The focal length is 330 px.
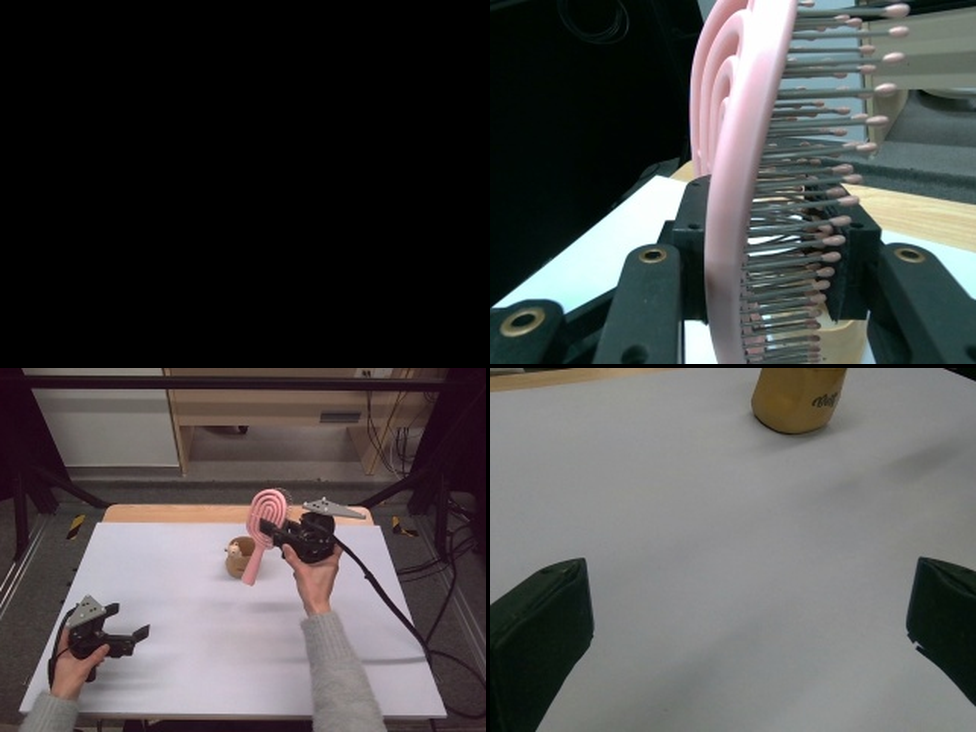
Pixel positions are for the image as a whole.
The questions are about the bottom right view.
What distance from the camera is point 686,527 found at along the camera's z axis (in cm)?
21.3

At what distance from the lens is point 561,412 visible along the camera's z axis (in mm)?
291

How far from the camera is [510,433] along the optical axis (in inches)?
10.11

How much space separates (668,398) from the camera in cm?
34.0

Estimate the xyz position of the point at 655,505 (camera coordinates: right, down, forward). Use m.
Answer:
(-0.053, -0.031, 0.223)

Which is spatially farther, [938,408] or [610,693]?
[938,408]

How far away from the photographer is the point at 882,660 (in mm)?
169

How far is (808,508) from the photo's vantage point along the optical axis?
0.806ft

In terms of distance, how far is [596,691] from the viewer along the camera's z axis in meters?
0.137

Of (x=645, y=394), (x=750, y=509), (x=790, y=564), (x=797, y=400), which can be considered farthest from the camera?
(x=645, y=394)

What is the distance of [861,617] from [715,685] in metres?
0.090

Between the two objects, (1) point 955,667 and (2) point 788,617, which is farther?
(2) point 788,617

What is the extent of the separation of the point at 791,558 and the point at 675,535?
2.89 inches

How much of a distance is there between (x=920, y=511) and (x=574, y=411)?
31.1 centimetres

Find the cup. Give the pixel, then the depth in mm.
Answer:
(800, 397), 293 mm

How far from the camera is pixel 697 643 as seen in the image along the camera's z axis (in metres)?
0.159

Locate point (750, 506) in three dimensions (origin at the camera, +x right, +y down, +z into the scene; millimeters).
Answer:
(12, -31, 237)

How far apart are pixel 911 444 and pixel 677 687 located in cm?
33.2
